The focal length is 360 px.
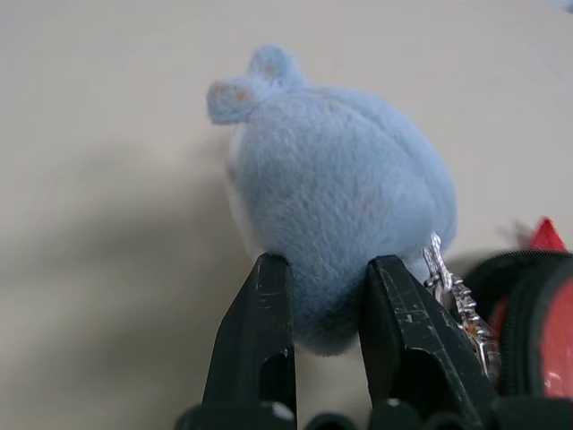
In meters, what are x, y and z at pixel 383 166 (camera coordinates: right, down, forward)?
(0.024, -0.013, 0.088)

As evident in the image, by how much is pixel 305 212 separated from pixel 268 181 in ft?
0.043

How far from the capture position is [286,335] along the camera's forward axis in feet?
0.208

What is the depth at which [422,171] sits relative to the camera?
9.6cm

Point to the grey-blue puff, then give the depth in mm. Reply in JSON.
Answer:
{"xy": [345, 198], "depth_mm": 83}

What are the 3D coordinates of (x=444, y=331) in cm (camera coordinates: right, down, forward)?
(2.9, 2.1, 6.4)

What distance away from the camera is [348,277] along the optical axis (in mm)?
83

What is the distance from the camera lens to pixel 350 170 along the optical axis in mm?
85

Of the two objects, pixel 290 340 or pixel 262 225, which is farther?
pixel 262 225

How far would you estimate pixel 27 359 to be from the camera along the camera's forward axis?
0.363 ft

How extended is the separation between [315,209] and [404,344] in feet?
0.116

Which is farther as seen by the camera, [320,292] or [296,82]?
[296,82]

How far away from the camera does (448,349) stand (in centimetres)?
6.1

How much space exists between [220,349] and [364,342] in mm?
34

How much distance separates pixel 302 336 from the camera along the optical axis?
8.8cm

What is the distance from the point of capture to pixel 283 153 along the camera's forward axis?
88mm
